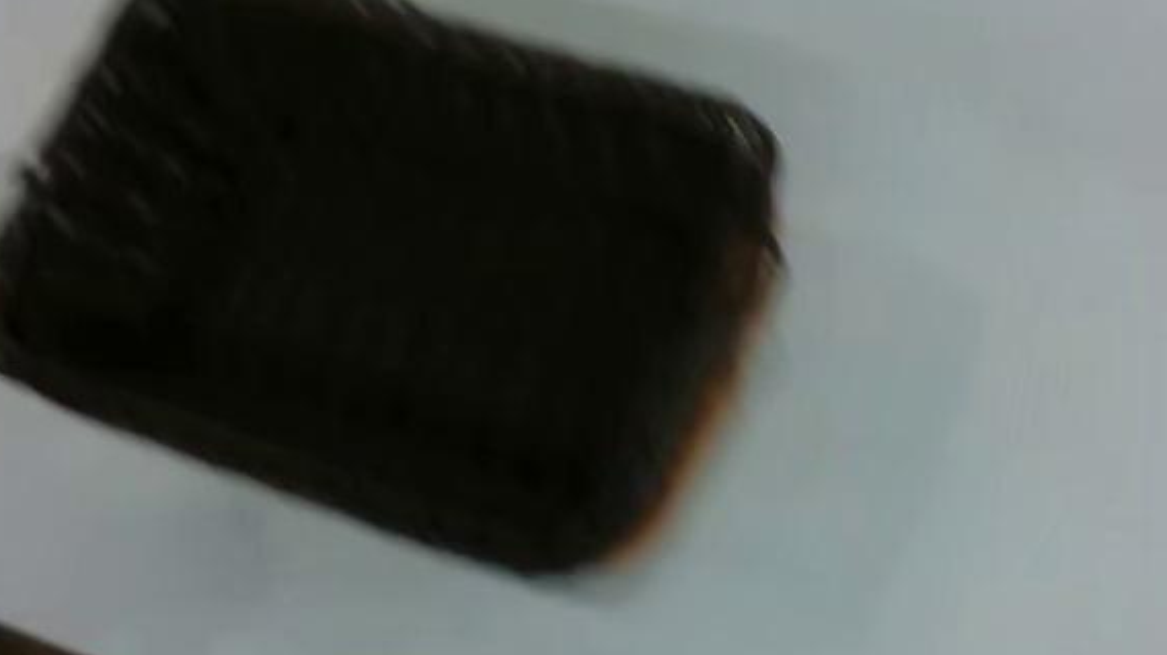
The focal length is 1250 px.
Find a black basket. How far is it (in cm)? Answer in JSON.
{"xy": [389, 261], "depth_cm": 60.6}
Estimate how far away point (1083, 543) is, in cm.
56.0
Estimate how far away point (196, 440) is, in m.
0.492
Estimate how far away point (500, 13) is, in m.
0.639
